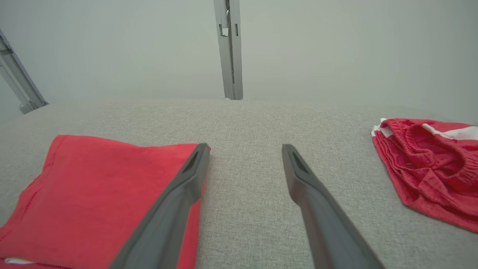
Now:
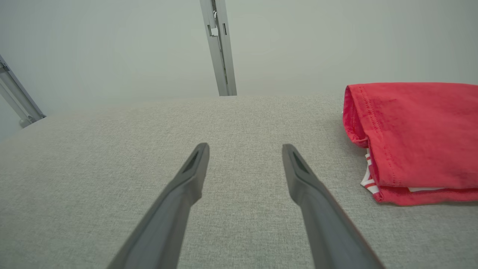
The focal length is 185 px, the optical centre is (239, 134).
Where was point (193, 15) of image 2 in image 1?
[205, 13]
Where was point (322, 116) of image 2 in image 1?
[334, 132]
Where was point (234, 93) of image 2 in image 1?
[240, 94]
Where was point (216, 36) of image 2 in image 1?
[226, 36]
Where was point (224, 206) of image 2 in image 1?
[228, 227]
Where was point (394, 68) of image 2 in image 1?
[405, 84]
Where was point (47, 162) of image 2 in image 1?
[43, 157]
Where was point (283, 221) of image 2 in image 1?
[290, 250]
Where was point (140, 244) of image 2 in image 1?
on the gripper
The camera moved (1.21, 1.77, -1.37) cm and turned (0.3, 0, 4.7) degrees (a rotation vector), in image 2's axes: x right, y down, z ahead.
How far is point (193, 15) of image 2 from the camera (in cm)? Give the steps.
In image 1: (205, 13)
Lens distortion: small
Without the rotation = (205, 13) rotated by (-0.3, 0, -4.7) degrees = (195, 18)
Shift in y = 18 - 15 = 3 px, too small to triangulate
Depth by eye ≈ 61.3 cm
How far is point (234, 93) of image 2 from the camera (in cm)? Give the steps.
In image 1: (240, 94)
Lens distortion: small
Without the rotation = (240, 94) rotated by (-0.3, 0, -4.7) degrees = (237, 95)
Shift in x = 237 - 234 = 3 px, too small to triangulate
Depth by eye ≈ 76.2 cm
